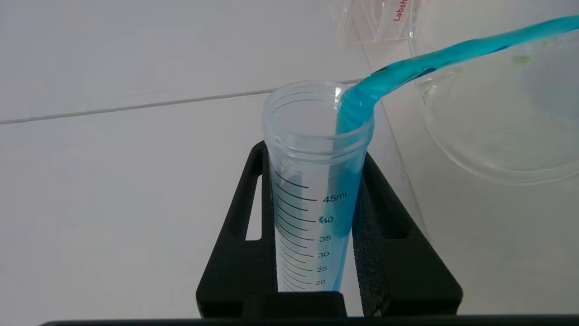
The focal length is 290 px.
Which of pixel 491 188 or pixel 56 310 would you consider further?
pixel 56 310

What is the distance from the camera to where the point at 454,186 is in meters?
0.30

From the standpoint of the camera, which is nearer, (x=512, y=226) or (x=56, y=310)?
(x=512, y=226)

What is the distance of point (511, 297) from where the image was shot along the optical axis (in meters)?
0.24

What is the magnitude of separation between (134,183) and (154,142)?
0.192 feet

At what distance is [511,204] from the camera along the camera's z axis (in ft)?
0.76

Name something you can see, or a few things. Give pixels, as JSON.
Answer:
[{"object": "clear graduated test tube", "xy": [312, 190]}]

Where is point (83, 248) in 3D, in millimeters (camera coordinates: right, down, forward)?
(-239, 103, 340)

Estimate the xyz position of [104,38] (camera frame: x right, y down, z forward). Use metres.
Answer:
(-0.277, -0.187, 0.441)

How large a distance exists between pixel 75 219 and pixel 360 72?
1.363ft

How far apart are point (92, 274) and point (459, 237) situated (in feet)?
1.34

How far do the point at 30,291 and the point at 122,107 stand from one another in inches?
9.45

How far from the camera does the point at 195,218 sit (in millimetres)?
349

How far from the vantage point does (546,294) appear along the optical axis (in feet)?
0.69

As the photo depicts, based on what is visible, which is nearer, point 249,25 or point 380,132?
point 380,132

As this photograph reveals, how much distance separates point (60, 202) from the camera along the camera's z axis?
36.0cm

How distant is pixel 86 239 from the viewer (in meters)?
0.34

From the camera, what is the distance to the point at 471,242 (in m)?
0.29
